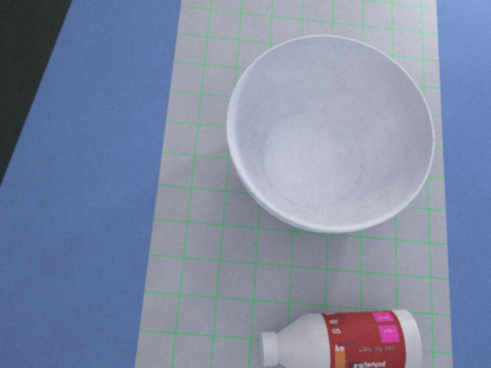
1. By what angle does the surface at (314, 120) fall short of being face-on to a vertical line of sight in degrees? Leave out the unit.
0
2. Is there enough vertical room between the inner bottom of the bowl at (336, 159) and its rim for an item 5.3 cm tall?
Yes.
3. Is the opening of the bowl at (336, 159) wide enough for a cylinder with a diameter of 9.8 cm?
Yes.
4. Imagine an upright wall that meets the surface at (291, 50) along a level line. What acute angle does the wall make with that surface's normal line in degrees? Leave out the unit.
81
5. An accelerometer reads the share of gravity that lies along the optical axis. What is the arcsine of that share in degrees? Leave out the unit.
74
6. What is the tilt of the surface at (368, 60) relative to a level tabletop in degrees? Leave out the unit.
80
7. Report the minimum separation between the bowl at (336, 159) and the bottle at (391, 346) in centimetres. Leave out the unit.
7.8
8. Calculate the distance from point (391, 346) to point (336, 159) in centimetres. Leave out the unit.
20.5
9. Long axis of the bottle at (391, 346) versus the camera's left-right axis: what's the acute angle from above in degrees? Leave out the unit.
2
